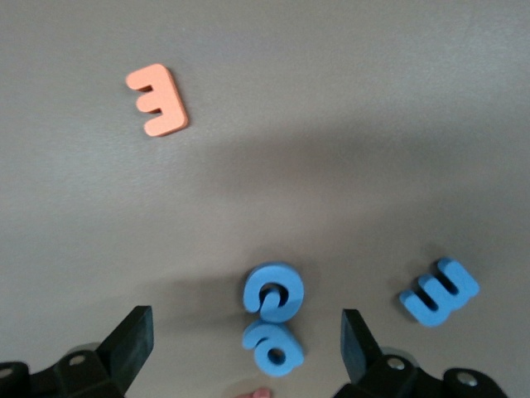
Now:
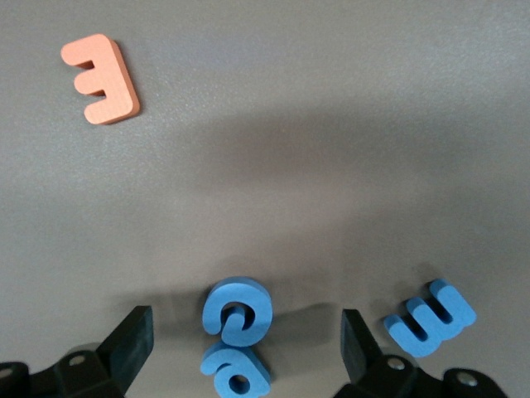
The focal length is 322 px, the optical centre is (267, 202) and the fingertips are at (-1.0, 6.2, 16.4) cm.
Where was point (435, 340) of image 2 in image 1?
[444, 310]
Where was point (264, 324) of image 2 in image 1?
[297, 301]
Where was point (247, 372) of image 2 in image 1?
[283, 345]
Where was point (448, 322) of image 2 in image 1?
[455, 294]
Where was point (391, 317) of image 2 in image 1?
[405, 291]
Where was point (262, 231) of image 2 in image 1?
[292, 221]
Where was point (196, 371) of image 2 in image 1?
[239, 346]
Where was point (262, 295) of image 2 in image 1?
[294, 276]
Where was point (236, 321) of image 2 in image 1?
[273, 299]
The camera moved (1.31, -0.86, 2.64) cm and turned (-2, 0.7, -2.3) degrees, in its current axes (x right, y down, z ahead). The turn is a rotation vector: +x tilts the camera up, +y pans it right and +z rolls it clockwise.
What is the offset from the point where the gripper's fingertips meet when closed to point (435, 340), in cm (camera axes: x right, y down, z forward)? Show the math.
In image 1: (444, 310)
Lens distortion: small
With the camera's turn undone = (444, 310) rotated by (2, -0.7, 2.3) degrees = (433, 304)
Parallax in y = 304 - 340 = -36 px
Pixels from centre = 304 - 202 = 102 px
Depth = (focal length × move down - pixels from centre × move ahead) / parallax = (322 × (-0.86) - 102 × 2.64) / (-36) = (-276.92 - 269.28) / (-36) = -546.2 / (-36) = 15.2 cm
Right of the camera = (x - centre x) × depth / focal length = (435 - 267) × 15.2 / 322 = 7.9 cm
Down from the camera = (y - centre y) × depth / focal length = (340 - 202) × 15.2 / 322 = 6.5 cm
From the fingertips = (right, down, depth) - fingertips = (7.9, 6.5, 15.2) - (-1.0, 6.2, 16.4) = (8.9, 0.3, -1.2) cm
Between the fingers? no
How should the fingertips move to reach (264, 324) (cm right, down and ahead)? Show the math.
In image 1: (297, 301)
Lens distortion: small
With the camera's turn undone = (297, 301) rotated by (2, -0.7, 2.3) degrees = (289, 290)
Parallax in y = 290 - 324 = -34 px
Pixels from centre = 290 - 202 = 88 px
Depth = (focal length × move down - pixels from centre × move ahead) / parallax = (322 × (-0.86) - 88 × 2.64) / (-34) = (-276.92 - 232.32) / (-34) = -509.24 / (-34) = 15.0 cm
Right of the camera = (x - centre x) × depth / focal length = (264 - 267) × 15.0 / 322 = -0.1 cm
Down from the camera = (y - centre y) × depth / focal length = (324 - 202) × 15.0 / 322 = 5.7 cm
From the fingertips = (right, down, depth) - fingertips = (-0.1, 5.7, 15.0) - (-1.0, 6.2, 16.4) = (0.9, -0.5, -1.4) cm
Between the fingers? yes
